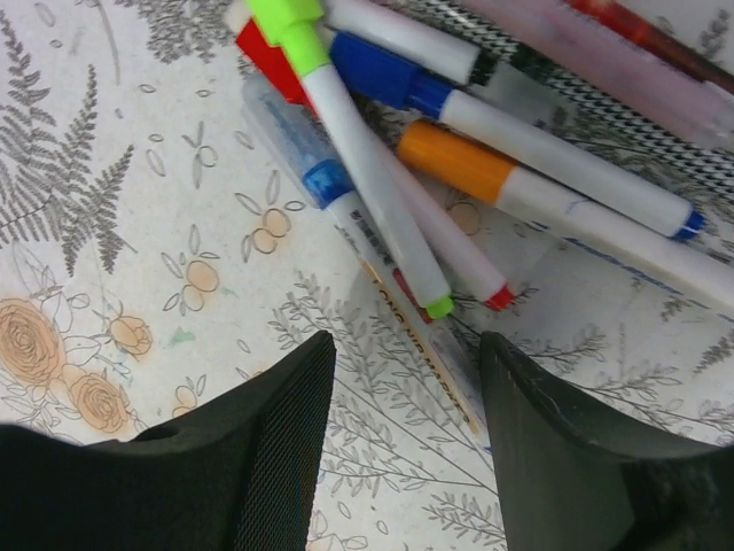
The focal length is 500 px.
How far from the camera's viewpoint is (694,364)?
130 millimetres

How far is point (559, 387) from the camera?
3.75 inches

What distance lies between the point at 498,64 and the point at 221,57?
84mm

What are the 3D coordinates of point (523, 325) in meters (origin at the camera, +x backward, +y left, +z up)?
(-0.144, -0.047, -0.015)

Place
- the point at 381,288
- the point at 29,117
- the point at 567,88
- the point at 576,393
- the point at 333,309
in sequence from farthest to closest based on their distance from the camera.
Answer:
the point at 29,117
the point at 333,309
the point at 381,288
the point at 567,88
the point at 576,393

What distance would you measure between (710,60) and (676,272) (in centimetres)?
5.2

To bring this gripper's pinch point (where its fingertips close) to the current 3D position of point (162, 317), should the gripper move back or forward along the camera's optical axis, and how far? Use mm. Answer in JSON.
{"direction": "forward", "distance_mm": 42}

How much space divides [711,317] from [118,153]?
0.635 ft

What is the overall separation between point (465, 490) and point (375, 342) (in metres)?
0.060

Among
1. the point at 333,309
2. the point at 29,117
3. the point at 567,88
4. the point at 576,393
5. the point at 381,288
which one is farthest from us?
the point at 29,117

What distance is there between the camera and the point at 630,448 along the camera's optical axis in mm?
64

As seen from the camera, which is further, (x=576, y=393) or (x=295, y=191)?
(x=295, y=191)

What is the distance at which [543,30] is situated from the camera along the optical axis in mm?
108

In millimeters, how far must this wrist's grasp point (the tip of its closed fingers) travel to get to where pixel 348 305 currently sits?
25

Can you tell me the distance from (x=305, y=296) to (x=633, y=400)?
10.6 cm

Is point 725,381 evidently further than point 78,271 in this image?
No

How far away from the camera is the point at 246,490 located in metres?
0.072

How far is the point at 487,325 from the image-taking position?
148mm

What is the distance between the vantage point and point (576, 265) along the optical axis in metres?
0.135

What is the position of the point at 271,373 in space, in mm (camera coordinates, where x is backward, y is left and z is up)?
(-107, 20, -21)

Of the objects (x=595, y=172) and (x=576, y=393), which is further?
(x=595, y=172)

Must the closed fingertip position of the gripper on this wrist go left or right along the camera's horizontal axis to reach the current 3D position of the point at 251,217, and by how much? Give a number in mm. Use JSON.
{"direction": "left", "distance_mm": 50}

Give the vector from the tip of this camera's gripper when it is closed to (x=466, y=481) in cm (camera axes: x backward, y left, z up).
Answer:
(-1.6, -2.1, -5.0)

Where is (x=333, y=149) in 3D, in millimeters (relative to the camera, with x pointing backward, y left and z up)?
(-143, 9, 36)

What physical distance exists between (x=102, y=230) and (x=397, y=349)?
117 mm

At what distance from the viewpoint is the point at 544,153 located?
124 millimetres

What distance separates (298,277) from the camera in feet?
0.545
